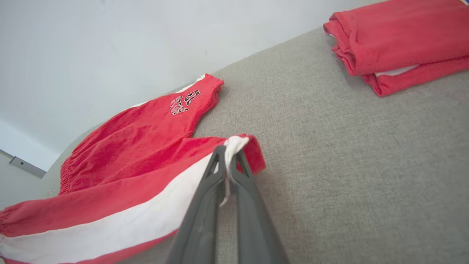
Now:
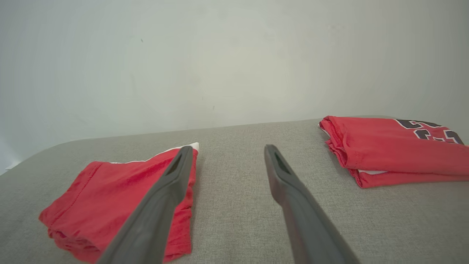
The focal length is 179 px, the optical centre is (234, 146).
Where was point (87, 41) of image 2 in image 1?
[54, 24]
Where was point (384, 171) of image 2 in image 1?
[413, 66]
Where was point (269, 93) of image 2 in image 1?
[262, 11]
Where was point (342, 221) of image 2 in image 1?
[353, 145]
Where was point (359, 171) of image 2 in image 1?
[377, 74]
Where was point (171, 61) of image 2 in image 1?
[140, 12]
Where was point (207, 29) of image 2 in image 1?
out of view
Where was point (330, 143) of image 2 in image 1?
[338, 48]
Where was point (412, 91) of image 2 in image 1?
out of view
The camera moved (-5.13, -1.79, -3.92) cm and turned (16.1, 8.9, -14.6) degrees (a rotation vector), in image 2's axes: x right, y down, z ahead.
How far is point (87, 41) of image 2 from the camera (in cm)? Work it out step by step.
Match in image 1: (54, 24)
Lens distortion: too large to triangulate
Depth ~ 57.6 cm
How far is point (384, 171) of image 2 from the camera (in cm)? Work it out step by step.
Match in image 1: (413, 66)
Lens distortion: too large to triangulate
Depth ~ 23.9 cm
